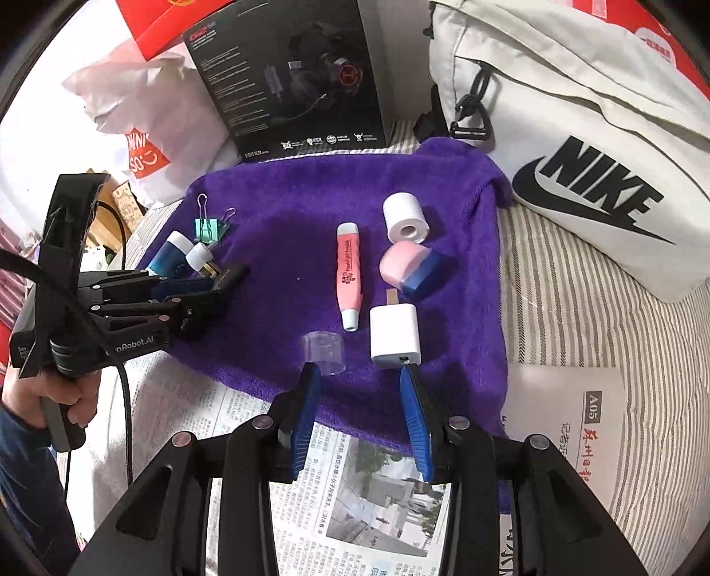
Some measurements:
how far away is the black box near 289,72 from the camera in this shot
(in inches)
About 8.2in
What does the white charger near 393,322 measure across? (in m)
About 0.025m
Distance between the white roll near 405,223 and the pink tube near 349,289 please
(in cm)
About 5.9cm
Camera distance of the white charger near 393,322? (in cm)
About 14.3cm
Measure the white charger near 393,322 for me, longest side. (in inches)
About 1.8in
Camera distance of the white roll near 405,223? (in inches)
About 7.0in
